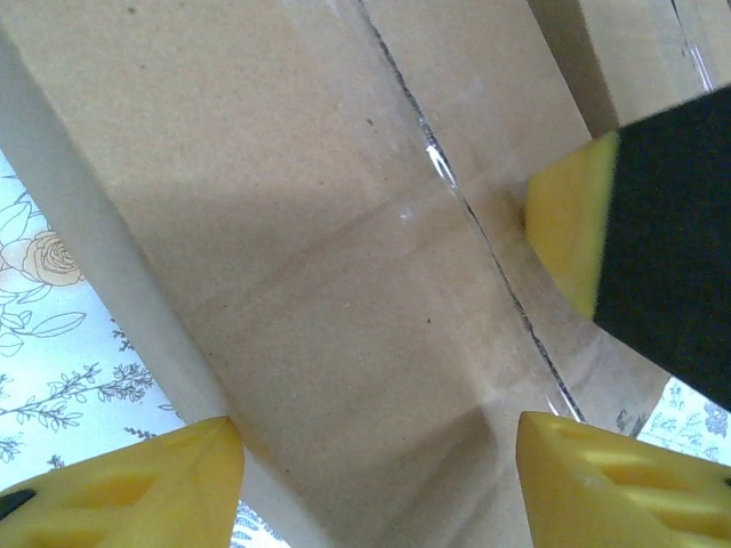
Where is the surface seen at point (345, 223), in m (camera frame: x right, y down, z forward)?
(-0.005, -0.010, 0.091)

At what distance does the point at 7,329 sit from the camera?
0.188m

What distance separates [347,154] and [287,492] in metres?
0.067

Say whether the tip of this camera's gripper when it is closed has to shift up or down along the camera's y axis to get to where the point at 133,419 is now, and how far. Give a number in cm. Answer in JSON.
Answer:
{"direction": "down", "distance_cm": 3.3}

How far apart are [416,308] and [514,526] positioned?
0.058 meters

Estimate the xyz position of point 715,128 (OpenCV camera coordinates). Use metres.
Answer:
(0.051, -0.022, 0.065)

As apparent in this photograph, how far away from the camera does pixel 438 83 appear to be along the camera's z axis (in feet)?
0.366

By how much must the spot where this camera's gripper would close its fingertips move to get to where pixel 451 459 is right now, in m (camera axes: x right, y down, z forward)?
(0.016, 0.006, 0.003)

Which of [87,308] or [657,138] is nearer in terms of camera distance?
[657,138]

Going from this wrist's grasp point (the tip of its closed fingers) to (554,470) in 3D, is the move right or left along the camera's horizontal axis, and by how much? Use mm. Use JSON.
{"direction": "right", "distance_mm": 29}

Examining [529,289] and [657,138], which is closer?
[657,138]

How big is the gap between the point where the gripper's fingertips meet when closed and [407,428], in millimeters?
7

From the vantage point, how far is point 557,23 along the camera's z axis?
16.2 centimetres

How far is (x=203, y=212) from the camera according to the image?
0.075m

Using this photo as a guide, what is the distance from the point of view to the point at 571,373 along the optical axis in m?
0.124

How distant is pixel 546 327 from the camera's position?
0.121 meters

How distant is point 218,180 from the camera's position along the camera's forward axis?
7.7 centimetres

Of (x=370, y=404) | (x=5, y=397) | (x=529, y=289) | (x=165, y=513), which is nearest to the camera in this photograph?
(x=165, y=513)

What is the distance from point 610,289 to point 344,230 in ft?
0.173

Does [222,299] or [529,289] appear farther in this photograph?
[529,289]

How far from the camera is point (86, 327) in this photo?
202 millimetres

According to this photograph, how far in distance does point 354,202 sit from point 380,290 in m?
0.019

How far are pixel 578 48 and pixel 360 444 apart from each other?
158mm

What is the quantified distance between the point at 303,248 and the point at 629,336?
2.52 inches

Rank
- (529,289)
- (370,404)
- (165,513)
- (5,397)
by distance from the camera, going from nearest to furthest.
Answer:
(165,513) < (370,404) < (529,289) < (5,397)

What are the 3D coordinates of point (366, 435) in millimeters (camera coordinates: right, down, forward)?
(-1, 31, 86)

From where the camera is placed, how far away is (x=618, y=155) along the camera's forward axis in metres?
0.079
